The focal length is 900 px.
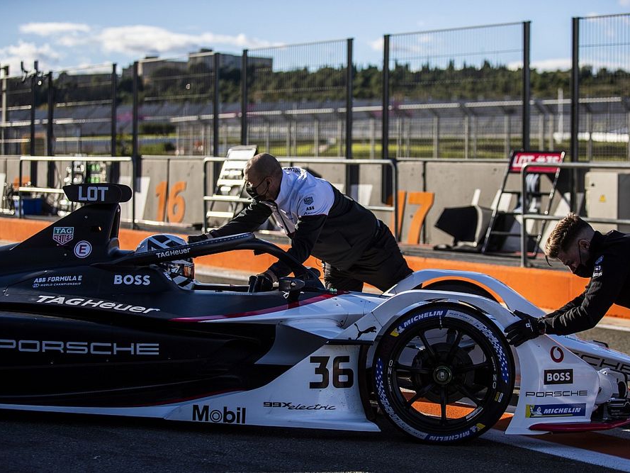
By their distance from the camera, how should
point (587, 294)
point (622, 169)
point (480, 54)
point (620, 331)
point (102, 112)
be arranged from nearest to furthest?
point (587, 294), point (620, 331), point (622, 169), point (480, 54), point (102, 112)

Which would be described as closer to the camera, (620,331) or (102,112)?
(620,331)

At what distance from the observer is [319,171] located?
15399 mm

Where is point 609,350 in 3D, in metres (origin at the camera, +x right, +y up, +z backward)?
(1.85, -0.72, -5.61)

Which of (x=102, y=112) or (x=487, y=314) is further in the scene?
(x=102, y=112)

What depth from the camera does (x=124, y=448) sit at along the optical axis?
15.6ft

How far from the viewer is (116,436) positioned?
4967 millimetres

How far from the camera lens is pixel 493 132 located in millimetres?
16794

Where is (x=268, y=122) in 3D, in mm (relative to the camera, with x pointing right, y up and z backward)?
(-872, 2161, -17031)

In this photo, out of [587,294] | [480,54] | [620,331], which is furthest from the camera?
[480,54]

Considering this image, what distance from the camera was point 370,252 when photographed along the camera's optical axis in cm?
658

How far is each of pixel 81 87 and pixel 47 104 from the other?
151cm

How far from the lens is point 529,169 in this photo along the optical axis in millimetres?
12736

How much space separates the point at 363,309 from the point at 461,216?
8.15 m

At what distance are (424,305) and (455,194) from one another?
896cm

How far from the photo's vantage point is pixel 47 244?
5852 millimetres

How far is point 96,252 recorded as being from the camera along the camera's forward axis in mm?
5757

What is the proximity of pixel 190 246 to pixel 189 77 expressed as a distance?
12968 millimetres

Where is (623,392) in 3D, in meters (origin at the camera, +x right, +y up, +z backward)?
(1.81, -0.92, -5.25)

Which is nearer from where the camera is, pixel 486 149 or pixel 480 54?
pixel 480 54

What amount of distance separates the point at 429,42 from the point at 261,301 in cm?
953

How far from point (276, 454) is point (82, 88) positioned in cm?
1746

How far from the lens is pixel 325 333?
515cm
